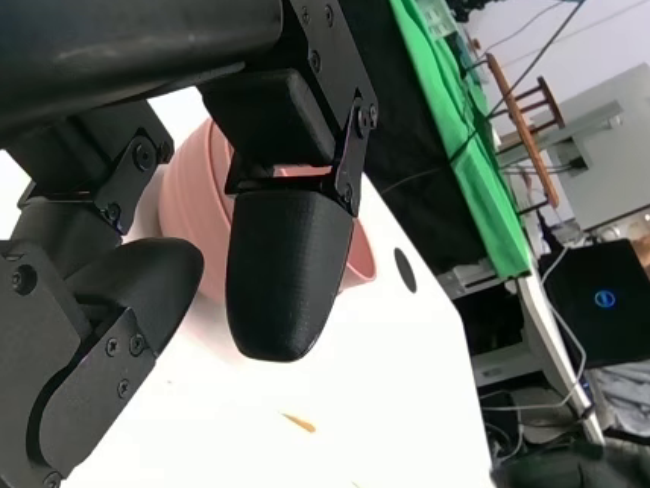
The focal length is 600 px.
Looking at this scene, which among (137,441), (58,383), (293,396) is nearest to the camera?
(58,383)

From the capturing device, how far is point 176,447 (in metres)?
0.274

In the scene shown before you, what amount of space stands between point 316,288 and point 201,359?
0.196 meters

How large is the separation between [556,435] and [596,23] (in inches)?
61.25

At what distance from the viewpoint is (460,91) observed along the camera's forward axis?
1.263 m

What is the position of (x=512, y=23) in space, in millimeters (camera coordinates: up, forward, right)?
(828, 2236, 702)

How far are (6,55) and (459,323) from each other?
875 millimetres

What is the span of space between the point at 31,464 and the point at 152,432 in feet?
0.598

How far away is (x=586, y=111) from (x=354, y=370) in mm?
1615

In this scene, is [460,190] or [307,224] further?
[460,190]

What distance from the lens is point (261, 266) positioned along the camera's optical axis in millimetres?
134

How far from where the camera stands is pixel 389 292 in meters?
0.654

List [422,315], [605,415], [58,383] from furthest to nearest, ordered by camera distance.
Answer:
[605,415] > [422,315] > [58,383]

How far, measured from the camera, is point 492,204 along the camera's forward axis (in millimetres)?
1192

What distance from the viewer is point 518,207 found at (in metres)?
1.493

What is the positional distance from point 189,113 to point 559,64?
2.345 m

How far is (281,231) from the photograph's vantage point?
133 mm

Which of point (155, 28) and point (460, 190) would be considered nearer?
point (155, 28)

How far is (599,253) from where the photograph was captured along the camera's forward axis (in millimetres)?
1910

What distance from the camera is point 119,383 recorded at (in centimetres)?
11.1

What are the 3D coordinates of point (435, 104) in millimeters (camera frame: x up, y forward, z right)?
(246, 1052, 192)

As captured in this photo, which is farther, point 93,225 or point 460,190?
point 460,190

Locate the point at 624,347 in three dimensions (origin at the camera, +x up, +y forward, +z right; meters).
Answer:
(-0.283, 1.724, 0.827)
